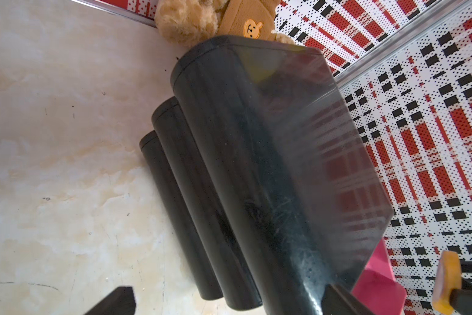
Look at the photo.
(1) Align with the teddy bear at pixel (189, 20): left or right?
Solution: left
(2) Checking: how far is the teddy bear at pixel (189, 20) from my camera right now? Measure in centimetres. Just the number.
Solution: 28.0
(3) Vertical misalignment, gripper frame, to the teddy bear at pixel (189, 20): how much and which way? Measure in centimetres. Just the number. Positive means down.
Solution: -14.4
